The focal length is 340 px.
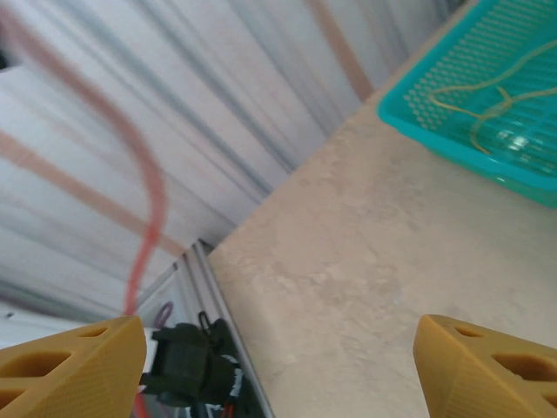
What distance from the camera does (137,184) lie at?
630mm

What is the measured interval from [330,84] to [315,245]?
13.56 inches

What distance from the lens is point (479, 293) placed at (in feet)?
1.219

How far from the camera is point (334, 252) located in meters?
0.514

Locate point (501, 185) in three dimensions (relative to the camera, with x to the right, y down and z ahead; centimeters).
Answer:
(27.8, -2.6, 41.9)

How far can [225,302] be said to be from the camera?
59.4 cm

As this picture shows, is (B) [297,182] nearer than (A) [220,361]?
No

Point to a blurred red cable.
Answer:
[156,196]

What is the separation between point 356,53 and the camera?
2.230 feet

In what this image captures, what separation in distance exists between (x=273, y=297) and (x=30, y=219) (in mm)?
437

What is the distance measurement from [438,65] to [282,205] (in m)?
0.334

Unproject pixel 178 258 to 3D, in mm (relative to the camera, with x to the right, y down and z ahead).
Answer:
(-213, 112, 748)

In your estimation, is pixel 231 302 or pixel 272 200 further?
pixel 272 200

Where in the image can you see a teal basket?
(418, 122)

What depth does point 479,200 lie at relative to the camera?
42.6 cm

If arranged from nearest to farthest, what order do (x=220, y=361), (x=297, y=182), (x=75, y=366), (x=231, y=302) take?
(x=75, y=366), (x=220, y=361), (x=231, y=302), (x=297, y=182)

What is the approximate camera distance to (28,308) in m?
0.662

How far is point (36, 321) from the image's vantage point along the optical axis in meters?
0.358

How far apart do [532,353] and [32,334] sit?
422mm
